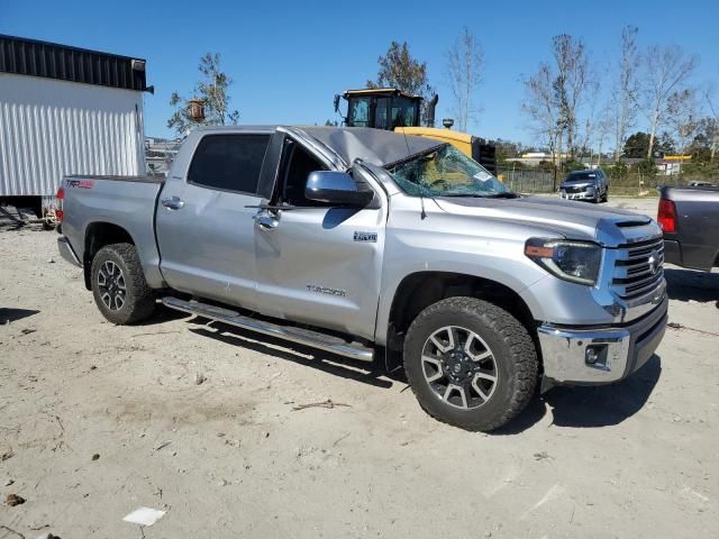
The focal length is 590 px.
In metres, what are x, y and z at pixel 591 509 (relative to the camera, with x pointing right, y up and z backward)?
(1.17, -1.21, -2.97)

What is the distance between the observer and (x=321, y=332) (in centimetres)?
462

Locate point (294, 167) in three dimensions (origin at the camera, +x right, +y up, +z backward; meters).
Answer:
(-0.50, 0.79, -4.59)

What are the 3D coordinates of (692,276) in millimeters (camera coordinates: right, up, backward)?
(5286, -116, -9320)

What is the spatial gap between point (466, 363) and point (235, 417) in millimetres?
1605

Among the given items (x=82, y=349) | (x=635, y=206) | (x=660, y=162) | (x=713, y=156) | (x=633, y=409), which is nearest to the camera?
(x=633, y=409)

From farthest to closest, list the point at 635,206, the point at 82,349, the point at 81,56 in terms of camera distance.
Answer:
the point at 635,206
the point at 81,56
the point at 82,349

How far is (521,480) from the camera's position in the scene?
325 centimetres

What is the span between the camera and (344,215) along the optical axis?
13.4ft

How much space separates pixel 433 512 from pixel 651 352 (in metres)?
1.80

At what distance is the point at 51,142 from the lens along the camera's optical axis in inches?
643

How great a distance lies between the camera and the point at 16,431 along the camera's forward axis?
146 inches

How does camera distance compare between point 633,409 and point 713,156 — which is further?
point 713,156

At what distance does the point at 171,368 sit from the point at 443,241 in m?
2.61

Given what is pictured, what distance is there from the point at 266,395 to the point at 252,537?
162 centimetres

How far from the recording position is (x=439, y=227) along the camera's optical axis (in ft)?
12.1

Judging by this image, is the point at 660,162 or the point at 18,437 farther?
the point at 660,162

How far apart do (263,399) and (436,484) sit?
1565 millimetres

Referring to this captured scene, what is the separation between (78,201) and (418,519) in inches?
194

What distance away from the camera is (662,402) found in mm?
4309

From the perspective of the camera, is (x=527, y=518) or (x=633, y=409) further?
(x=633, y=409)

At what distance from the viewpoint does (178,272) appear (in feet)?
17.2

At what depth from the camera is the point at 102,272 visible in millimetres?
5902
